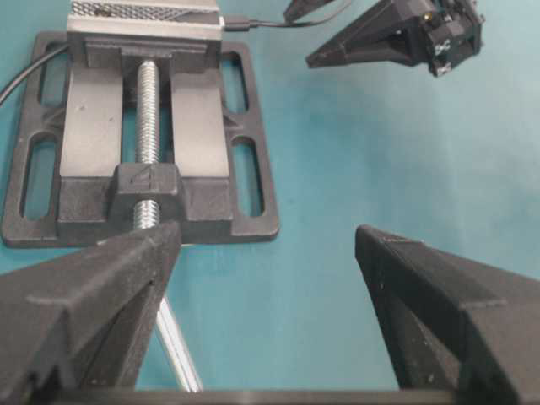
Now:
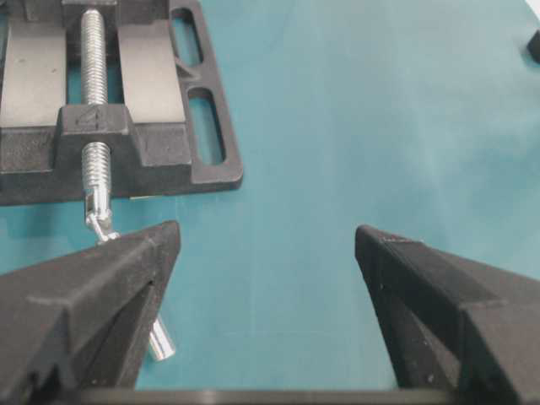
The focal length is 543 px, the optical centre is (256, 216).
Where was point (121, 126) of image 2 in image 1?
[171, 187]
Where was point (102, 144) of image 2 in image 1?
[153, 202]
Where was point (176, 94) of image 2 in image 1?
[222, 149]
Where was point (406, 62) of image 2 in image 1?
[444, 114]
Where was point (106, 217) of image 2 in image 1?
hidden
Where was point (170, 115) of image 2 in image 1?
[215, 169]
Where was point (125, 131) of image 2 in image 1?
[174, 191]
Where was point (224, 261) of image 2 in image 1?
[257, 314]
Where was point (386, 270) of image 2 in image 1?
on the gripper
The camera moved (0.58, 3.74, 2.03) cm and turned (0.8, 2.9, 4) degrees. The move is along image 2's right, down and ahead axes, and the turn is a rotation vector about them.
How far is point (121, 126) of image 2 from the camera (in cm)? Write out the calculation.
In image 1: (171, 187)
Lens distortion: small
Corrected for the turn = (171, 187) rotated by (-0.8, -2.9, -4) degrees = (141, 201)
Parallax in y = 201 - 126 = 75 px
Pixels from centre = 201 - 216 = -15 px
Depth = (focal length · move down - pixels from centre · move ahead) / parallax = (543 · 3.74 - (-15) · 2.03) / 75 = (2030.82 - (-30.45)) / 75 = 2061.27 / 75 = 27.5 cm
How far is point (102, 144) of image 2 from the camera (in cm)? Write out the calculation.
In image 1: (153, 202)
Lens distortion: small
Corrected for the turn = (153, 202) rotated by (-0.8, -2.9, -4) degrees = (124, 218)
Parallax in y = 218 - 144 = 74 px
Pixels from centre = 218 - 216 = 2 px
Depth = (focal length · move down - pixels from centre · move ahead) / parallax = (543 · 3.74 - 2 · 2.03) / 74 = (2030.82 - 4.06) / 74 = 2026.76 / 74 = 27.4 cm
